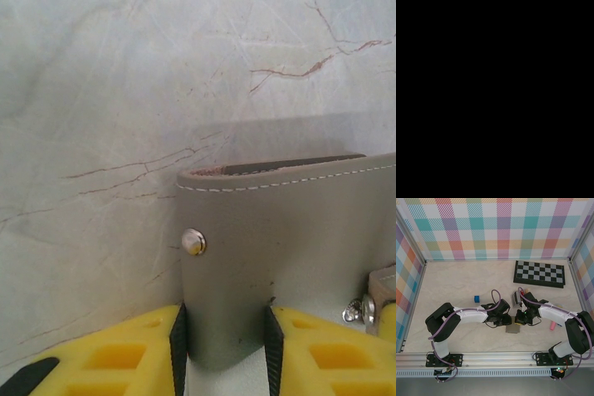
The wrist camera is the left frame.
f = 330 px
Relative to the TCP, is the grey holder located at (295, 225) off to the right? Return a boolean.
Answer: true
